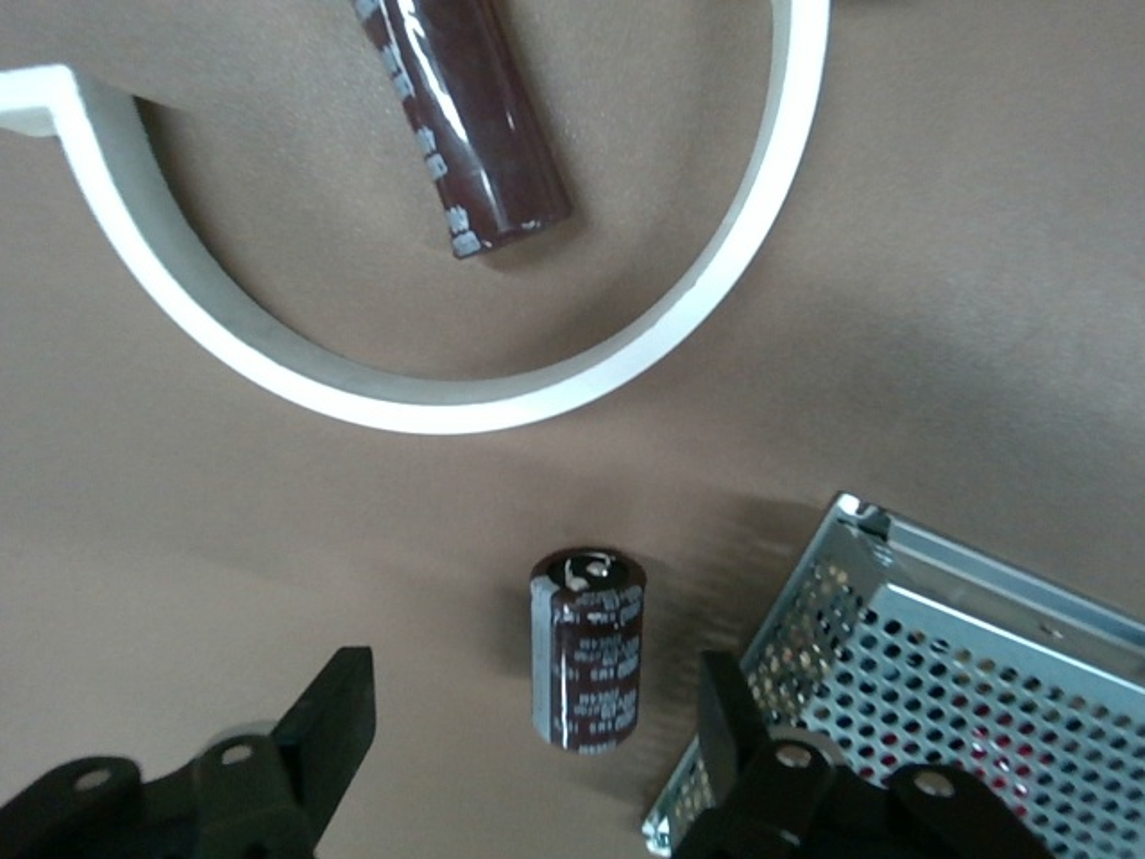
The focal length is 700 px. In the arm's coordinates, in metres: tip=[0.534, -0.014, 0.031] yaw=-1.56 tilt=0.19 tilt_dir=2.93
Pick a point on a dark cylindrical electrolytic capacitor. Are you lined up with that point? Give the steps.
Dark cylindrical electrolytic capacitor: at (585, 589)
Spot straight below the gripper: (540, 663)
Offset right in the picture ≈ 0.012 m
Offset up in the picture ≈ 0.021 m
Picture right, in the arm's axes = (cos(yaw), sin(yaw)) = (cos(-1.56), sin(-1.56)) = (0.011, -1.000)
Picture up, in the arm's axes = (-sin(yaw), cos(yaw)) = (1.000, 0.011)
Move = offset right × picture right + offset up × picture up = 0.012 × (0.011, -1.000) + 0.021 × (1.000, 0.011) = (0.021, -0.012) m
Goal = tip + move = (0.534, -0.014) + (0.021, -0.012) = (0.555, -0.026) m
Distance to move = √(0.021² + (-0.012)²) = 0.024 m
Lined up (within 0.02 m)? 0.024 ≥ 0.02, so no
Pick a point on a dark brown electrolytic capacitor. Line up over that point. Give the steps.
Dark brown electrolytic capacitor: at (442, 49)
Spot straight below the gripper: (540, 663)
Offset right in the picture ≈ -0.014 m
Offset up in the picture ≈ 0.142 m
Picture right, in the arm's axes = (cos(yaw), sin(yaw)) = (cos(-1.56), sin(-1.56)) = (0.011, -1.000)
Picture up, in the arm's axes = (-sin(yaw), cos(yaw)) = (1.000, 0.011)
Move = offset right × picture right + offset up × picture up = -0.014 × (0.011, -1.000) + 0.142 × (1.000, 0.011) = (0.142, 0.016) m
Goal = tip + move = (0.534, -0.014) + (0.142, 0.016) = (0.676, 0.002) m
Distance to move = √(0.142² + 0.016²) = 0.143 m
Lined up before the move (within 0.02 m)? 0.143 ≥ 0.02, so no
